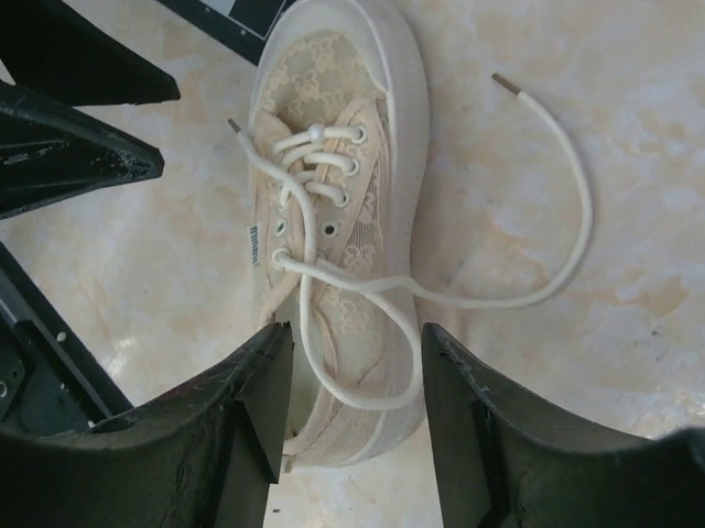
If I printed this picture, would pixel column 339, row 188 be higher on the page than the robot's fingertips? Yes.
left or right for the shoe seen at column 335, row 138 My answer: left.
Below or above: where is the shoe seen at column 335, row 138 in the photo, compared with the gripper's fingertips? The shoe seen at column 335, row 138 appears above the gripper's fingertips in the photo.
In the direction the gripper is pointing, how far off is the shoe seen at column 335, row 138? It's 11.3 cm.
